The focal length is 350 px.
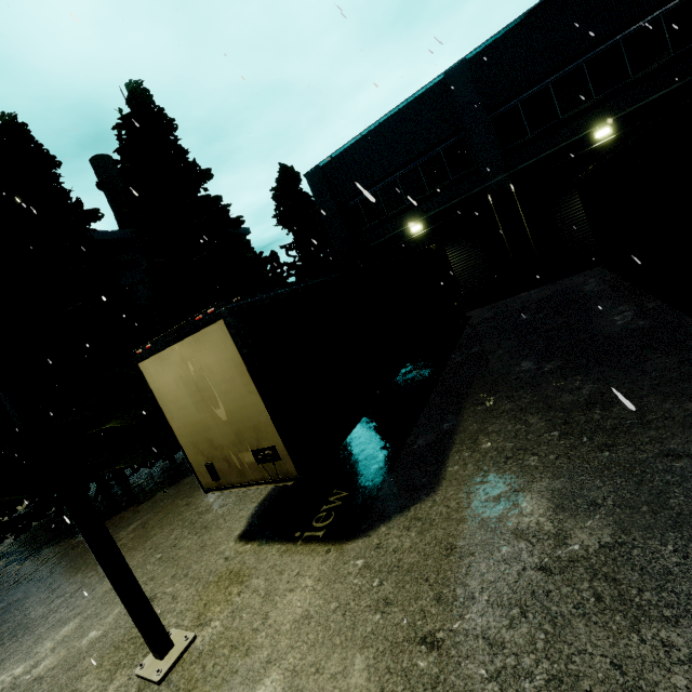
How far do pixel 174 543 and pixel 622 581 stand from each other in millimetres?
7278

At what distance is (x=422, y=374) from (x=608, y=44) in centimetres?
1407

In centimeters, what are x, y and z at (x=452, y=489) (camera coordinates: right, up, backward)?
(150, -202, -487)

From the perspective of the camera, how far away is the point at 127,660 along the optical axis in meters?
4.39

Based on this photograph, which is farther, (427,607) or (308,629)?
(308,629)

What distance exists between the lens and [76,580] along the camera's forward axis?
23.7 feet

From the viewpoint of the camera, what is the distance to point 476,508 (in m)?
4.32

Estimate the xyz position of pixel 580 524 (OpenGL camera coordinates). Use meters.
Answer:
(2.37, -1.81, -3.50)

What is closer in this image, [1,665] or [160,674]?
[160,674]

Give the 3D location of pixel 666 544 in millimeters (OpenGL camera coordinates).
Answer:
(2754, -1705, -2973)

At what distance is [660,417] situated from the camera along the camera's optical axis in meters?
4.46

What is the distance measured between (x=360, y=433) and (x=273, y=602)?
14.2 ft

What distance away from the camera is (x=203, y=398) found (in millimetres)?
4910

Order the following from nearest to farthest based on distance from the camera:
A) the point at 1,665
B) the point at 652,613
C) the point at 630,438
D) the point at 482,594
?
the point at 652,613 → the point at 482,594 → the point at 630,438 → the point at 1,665

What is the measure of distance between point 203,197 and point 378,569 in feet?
43.7

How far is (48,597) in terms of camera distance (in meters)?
7.01

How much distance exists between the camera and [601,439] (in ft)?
14.9

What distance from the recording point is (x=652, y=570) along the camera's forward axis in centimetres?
283

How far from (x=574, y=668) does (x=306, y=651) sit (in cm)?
237

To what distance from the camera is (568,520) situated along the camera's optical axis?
11.8ft

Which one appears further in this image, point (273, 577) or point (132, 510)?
point (132, 510)

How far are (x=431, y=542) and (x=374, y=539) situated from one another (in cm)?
83

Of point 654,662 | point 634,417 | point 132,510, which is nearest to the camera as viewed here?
point 654,662
